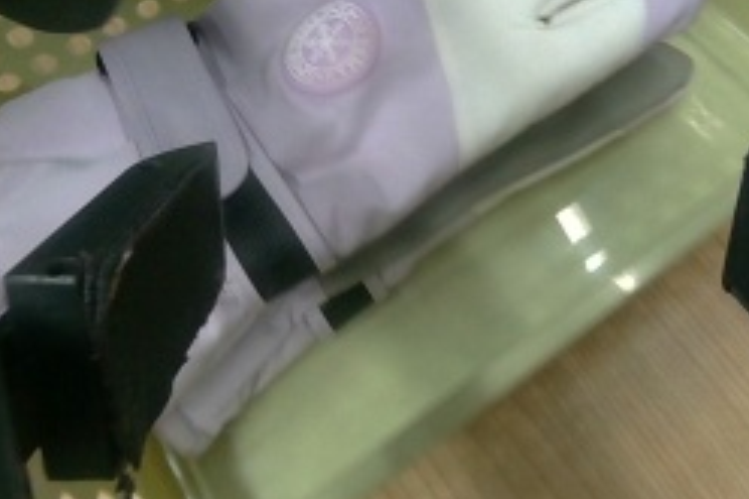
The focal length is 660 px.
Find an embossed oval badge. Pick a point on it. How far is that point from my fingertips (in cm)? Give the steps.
Where the fingertips would meet: pixel (461, 192), depth ≈ 11.2 cm
Embossed oval badge: pixel (333, 46), depth ≈ 18.7 cm
Forward = object depth − fingertip depth = 18.7 − 11.2 = 7.5 cm
Right of the fingertips ≈ -3.0 cm
Down from the fingertips ≈ -3.7 cm
Total distance = √(forward² + right² + down²) = √(7.5² + (-3.0)² + (-3.7)²) = 8.9 cm
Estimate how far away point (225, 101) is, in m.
0.189
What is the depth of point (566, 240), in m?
0.225
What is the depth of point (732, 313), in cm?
21.3
